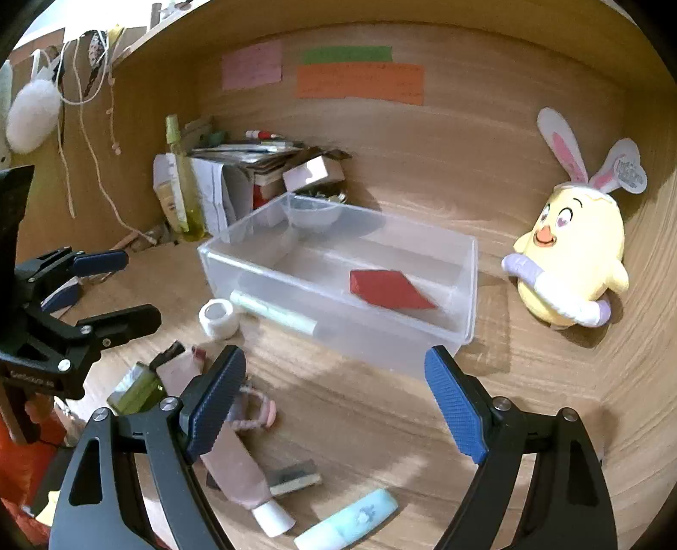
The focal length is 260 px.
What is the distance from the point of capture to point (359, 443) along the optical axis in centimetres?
17.1

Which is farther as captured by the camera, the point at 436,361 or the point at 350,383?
the point at 350,383

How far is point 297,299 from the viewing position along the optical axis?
0.218 meters

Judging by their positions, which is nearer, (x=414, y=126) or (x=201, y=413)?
(x=201, y=413)

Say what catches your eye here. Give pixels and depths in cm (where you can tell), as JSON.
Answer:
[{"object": "red packet", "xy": [387, 290]}, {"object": "pink tube", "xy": [240, 464], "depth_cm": 13.0}, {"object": "small dark bottle", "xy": [167, 356]}, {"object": "yellow plush chick", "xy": [574, 262]}, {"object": "clear plastic bin", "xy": [467, 271]}, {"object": "white tape roll", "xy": [219, 318], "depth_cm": 23.8}]

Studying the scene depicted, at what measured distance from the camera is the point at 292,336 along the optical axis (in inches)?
10.13

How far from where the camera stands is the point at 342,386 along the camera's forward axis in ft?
0.700

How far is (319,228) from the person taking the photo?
0.364 meters

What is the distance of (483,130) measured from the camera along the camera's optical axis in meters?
0.289

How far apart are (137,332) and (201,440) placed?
9.5 cm

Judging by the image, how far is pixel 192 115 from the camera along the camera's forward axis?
44.2 cm

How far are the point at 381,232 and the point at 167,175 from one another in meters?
0.383

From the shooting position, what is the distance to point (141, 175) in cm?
38.6

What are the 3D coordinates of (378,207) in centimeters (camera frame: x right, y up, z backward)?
(6.7, 11.3, -43.1)

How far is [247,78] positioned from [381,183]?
330 millimetres

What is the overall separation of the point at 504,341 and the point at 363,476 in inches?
8.14

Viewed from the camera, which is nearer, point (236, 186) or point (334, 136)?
point (236, 186)

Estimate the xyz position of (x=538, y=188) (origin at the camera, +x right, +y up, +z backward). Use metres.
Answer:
(0.293, 0.128, -0.290)
